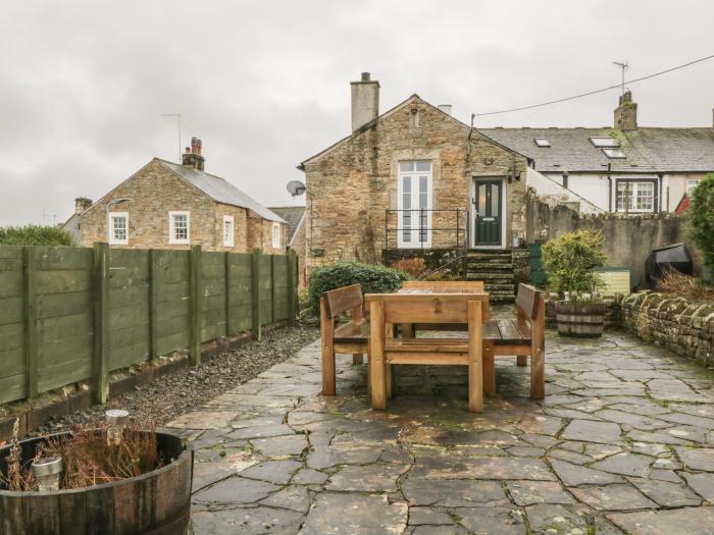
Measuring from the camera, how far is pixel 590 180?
1034 inches

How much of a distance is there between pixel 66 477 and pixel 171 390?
4.19m

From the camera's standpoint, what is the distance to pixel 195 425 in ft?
15.8

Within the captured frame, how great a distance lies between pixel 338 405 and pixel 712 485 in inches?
118

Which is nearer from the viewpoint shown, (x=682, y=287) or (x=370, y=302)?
(x=370, y=302)

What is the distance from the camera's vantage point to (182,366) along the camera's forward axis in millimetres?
7152

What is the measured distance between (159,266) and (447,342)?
3.35 metres

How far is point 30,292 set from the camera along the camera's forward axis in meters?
4.56

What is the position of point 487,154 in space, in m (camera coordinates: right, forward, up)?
(4.00, 17.91, 3.48)

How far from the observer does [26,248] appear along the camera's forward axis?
4582 mm

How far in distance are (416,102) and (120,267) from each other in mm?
13770

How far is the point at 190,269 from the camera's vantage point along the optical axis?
7.41 meters

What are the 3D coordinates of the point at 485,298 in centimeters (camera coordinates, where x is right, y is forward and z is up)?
(109, 497, -26)

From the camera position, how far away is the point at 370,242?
18.5 metres

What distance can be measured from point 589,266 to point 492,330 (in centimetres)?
481

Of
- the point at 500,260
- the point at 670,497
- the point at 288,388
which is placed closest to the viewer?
the point at 670,497

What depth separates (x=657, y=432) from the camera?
4441mm

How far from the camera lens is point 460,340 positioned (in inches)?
237

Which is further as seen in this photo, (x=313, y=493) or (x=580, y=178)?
(x=580, y=178)

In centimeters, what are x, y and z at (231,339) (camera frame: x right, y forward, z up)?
(-188, 870, -108)

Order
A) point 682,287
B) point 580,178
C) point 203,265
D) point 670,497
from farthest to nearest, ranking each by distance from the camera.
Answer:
point 580,178, point 682,287, point 203,265, point 670,497

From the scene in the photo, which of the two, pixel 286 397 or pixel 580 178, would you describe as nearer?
pixel 286 397

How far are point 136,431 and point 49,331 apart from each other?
2.82 meters
